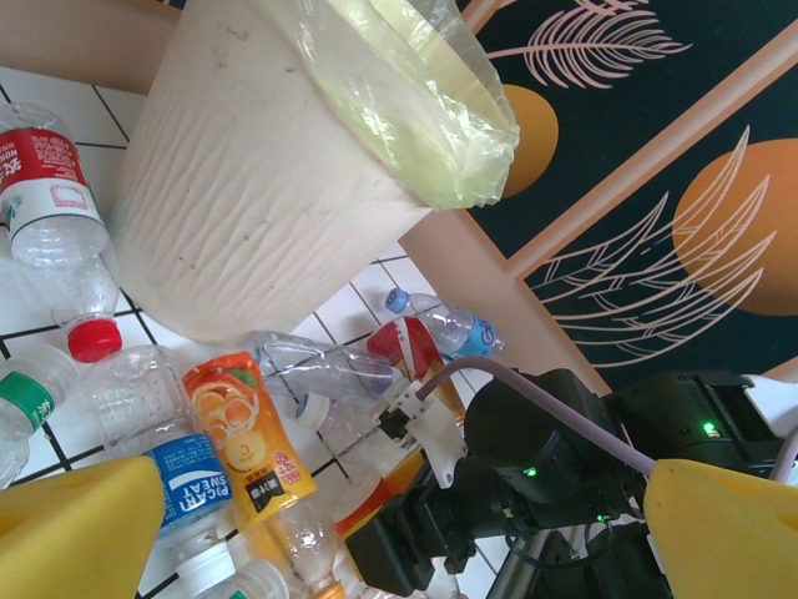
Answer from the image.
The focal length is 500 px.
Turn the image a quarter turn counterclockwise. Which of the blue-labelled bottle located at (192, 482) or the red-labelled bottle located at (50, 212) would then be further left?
the red-labelled bottle

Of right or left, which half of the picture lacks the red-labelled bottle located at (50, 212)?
right

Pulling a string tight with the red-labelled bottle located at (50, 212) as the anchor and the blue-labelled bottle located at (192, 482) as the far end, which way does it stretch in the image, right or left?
right

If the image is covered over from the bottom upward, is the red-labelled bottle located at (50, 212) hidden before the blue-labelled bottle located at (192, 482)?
no

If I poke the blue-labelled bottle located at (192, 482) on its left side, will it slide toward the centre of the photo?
yes

